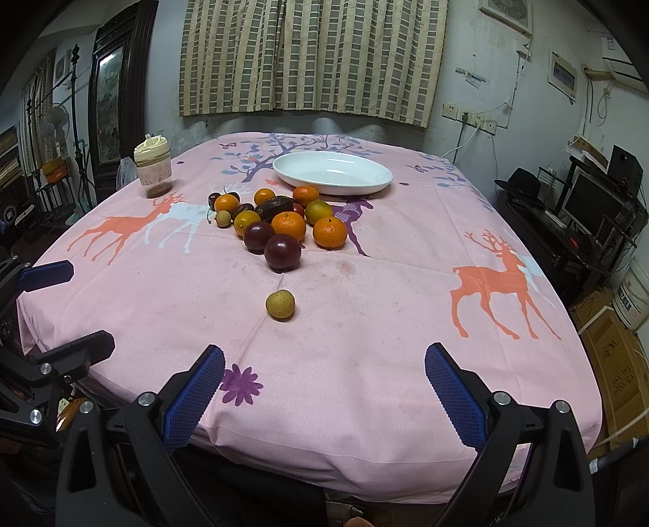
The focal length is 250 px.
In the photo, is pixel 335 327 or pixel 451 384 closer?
pixel 451 384

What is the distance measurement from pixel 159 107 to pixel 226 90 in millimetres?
583

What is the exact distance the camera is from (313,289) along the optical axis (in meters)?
0.259

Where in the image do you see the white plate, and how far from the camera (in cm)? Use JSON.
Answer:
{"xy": [333, 172], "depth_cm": 55.2}

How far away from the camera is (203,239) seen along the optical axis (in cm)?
31.5

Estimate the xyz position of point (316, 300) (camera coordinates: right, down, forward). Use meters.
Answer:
(-0.010, 0.024, 0.246)

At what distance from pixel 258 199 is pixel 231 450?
35.1 cm

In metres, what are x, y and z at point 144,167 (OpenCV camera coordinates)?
(-0.371, -0.221, 0.372)

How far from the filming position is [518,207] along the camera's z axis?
1.011 metres

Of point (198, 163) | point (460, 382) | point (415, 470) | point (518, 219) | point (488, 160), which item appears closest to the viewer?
point (460, 382)

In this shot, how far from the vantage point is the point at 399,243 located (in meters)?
0.344

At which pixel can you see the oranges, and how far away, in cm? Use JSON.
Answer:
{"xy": [329, 232], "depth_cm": 30.8}

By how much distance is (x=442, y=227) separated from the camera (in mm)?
390

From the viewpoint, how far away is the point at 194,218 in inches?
14.14

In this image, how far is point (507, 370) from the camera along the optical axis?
18.8cm

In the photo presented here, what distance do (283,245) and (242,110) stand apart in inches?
46.59

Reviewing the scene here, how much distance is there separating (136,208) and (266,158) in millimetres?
361

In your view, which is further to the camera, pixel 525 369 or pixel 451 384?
pixel 525 369

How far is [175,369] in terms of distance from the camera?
165mm
